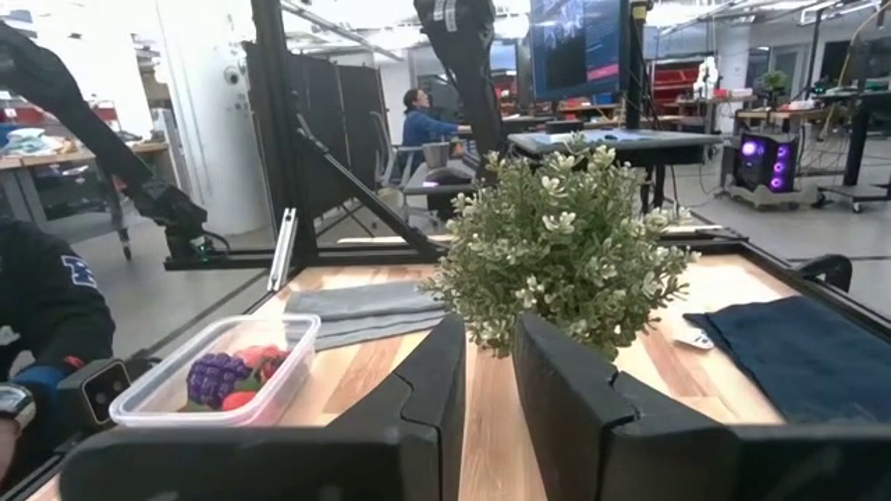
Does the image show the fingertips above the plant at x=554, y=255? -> No.
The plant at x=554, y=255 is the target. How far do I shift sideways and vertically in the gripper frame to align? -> You'd move 0.059 meters to the right and 0.048 meters down.
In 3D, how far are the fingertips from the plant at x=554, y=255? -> That's about 0.194 meters.
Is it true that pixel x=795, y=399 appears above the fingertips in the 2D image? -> No.
